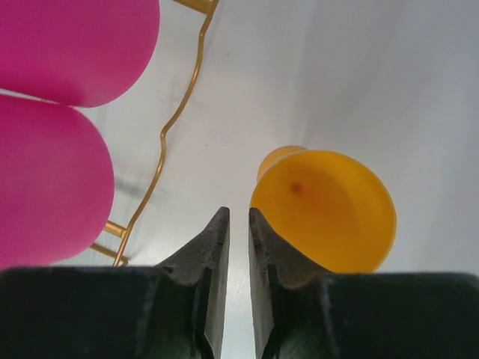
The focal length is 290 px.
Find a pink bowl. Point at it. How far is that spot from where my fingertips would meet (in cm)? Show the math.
Where the fingertips would meet: at (238, 212), depth ≈ 14.9 cm
Pink bowl: at (57, 186), depth ≈ 11.7 cm
Forward = object depth − fingertip depth = 11.7 − 14.9 = -3.2 cm
Right of the fingertips ≈ -7.2 cm
Down from the fingertips ≈ -1.4 cm
Straight-line distance = √(forward² + right² + down²) = √((-3.2)² + (-7.2)² + (-1.4)²) = 8.0 cm
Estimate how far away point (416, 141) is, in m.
0.32
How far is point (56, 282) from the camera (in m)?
0.03
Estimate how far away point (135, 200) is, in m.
0.34
